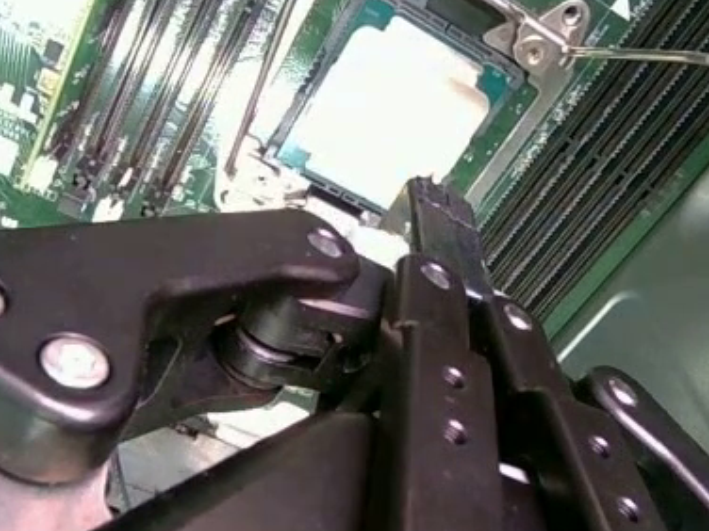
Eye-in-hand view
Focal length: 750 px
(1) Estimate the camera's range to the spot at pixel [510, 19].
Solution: 19.6 cm
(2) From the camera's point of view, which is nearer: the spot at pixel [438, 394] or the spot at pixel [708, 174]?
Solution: the spot at pixel [438, 394]
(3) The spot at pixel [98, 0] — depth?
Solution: 17.0 cm
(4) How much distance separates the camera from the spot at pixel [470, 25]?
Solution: 19.7 cm
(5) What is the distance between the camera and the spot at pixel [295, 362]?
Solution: 11.2 cm
